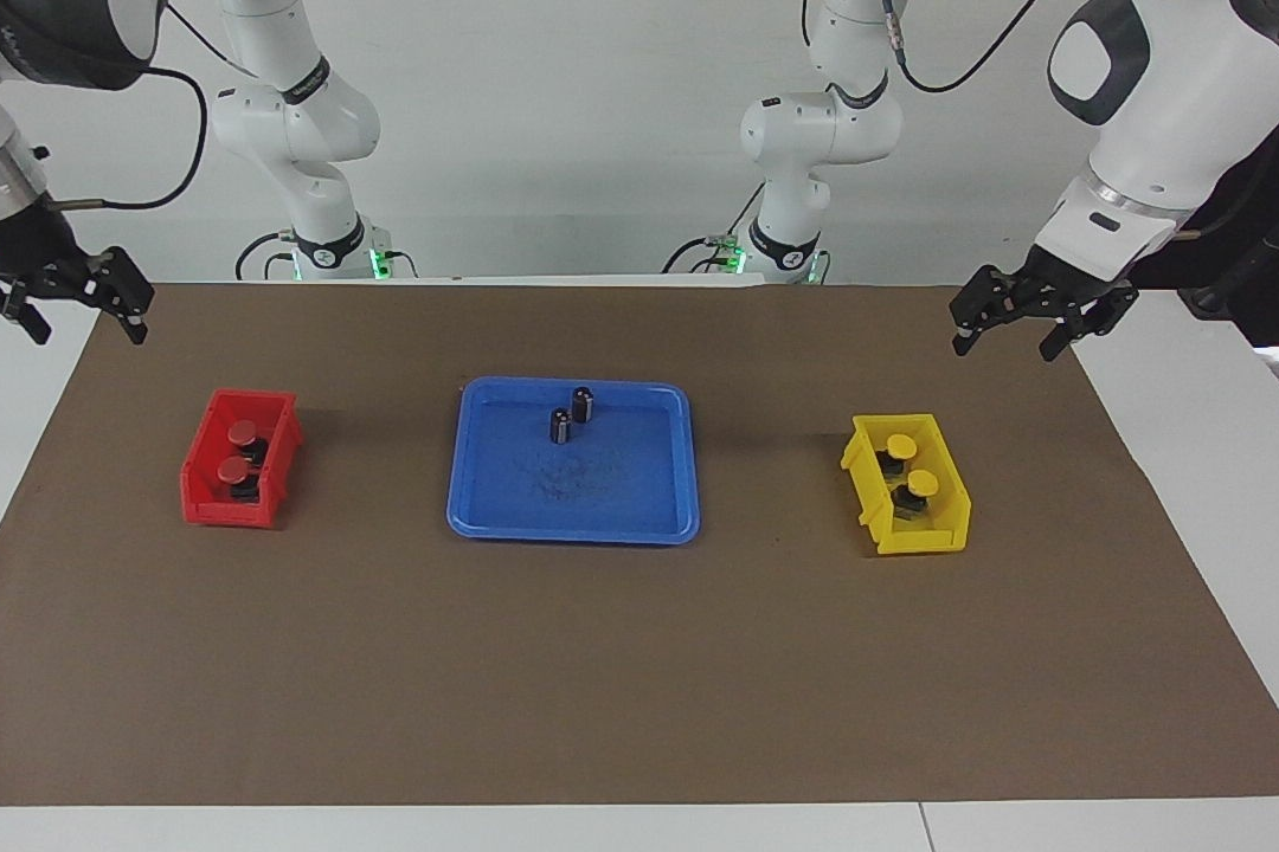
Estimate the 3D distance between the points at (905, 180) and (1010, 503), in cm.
114.6
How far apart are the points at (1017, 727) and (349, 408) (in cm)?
95.0
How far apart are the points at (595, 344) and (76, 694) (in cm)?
82.7
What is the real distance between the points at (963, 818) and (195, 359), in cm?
118.3
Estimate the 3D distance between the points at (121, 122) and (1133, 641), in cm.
206.6
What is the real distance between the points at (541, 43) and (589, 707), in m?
1.331
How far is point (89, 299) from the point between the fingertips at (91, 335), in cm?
7.9
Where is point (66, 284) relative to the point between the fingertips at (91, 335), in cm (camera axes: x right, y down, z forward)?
2.7, -3.4, -7.7
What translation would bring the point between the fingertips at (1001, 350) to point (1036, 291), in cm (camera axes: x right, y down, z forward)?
-1.8, -4.6, -8.2
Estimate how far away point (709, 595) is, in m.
0.925
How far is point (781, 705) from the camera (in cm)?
84.7
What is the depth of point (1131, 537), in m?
0.989
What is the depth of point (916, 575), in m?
0.941
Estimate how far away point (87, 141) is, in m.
1.669
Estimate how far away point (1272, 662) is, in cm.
89.6
